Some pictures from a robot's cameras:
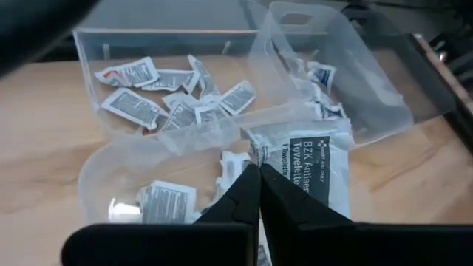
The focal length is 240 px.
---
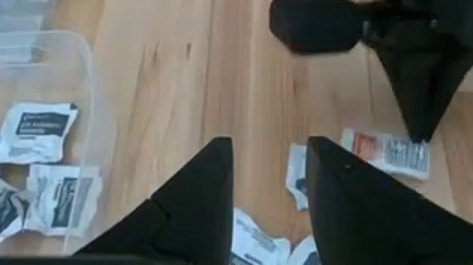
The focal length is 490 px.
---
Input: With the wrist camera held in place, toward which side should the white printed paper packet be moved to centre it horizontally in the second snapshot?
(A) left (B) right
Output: B
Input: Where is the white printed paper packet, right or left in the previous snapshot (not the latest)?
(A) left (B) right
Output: A
